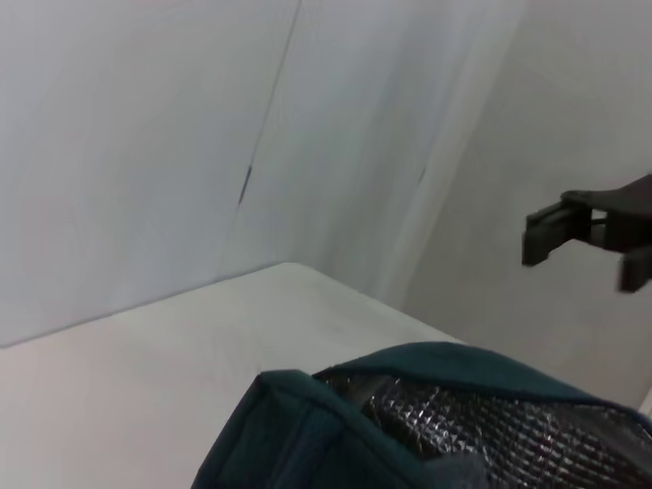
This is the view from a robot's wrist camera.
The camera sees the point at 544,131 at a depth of 1.66 metres.
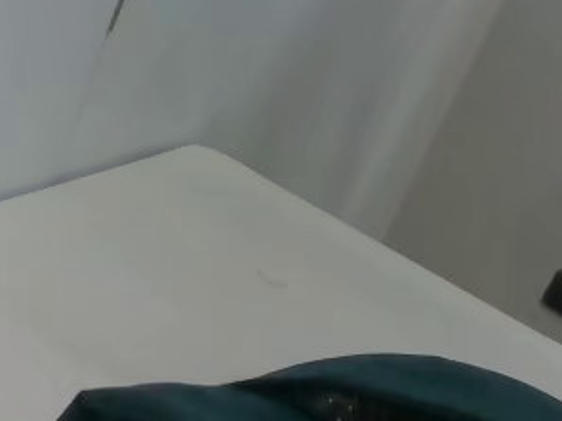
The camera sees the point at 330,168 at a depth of 1.33 metres.
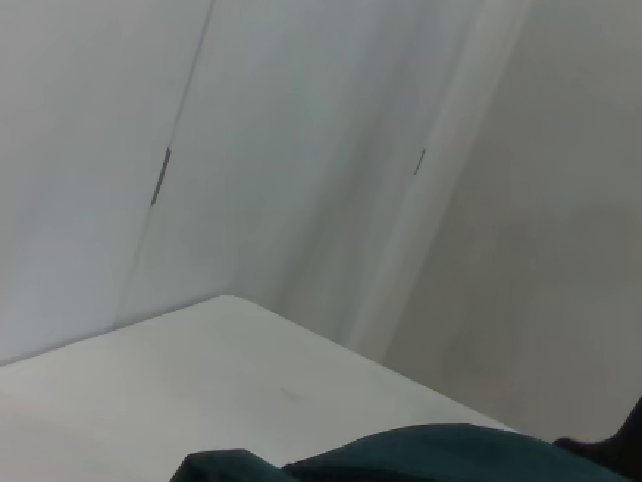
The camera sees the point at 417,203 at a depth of 1.51 metres.
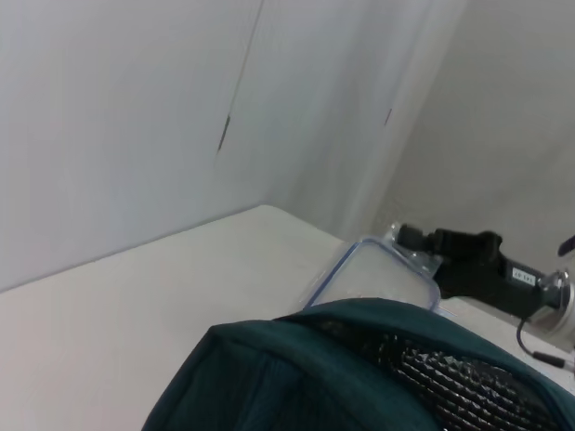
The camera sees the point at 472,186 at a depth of 1.71 metres.
